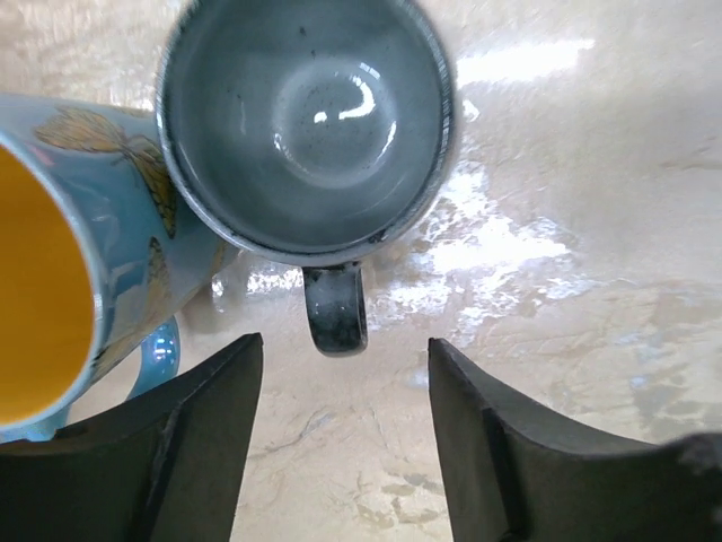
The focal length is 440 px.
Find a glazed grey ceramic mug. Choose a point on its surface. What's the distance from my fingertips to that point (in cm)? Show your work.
Where the fingertips would meet: pixel (343, 347), depth ≈ 14.8 cm
Glazed grey ceramic mug: pixel (305, 117), depth ≈ 19.4 cm
Forward = object depth - fingertip depth = 19.4 - 14.8 = 4.6 cm
Right of the fingertips ≈ -2.0 cm
Down from the fingertips ≈ -9.4 cm
Distance = √(forward² + right² + down²) = √(4.6² + (-2.0)² + (-9.4)²) = 10.7 cm
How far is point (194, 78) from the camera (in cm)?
12.1
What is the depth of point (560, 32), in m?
0.183
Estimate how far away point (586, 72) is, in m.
0.187
